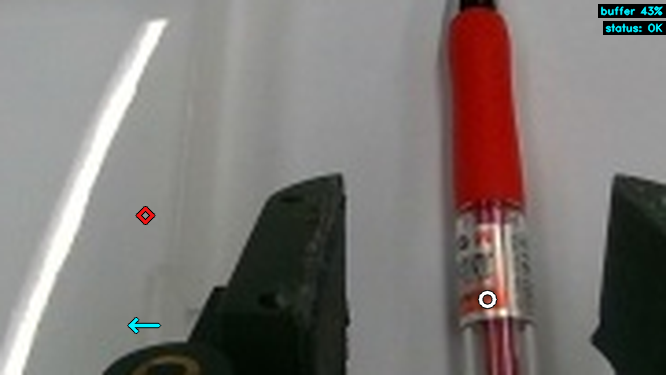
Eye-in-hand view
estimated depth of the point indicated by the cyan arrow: 133 mm
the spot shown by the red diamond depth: 141 mm
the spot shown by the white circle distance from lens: 117 mm
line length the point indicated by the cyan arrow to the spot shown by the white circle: 58 mm
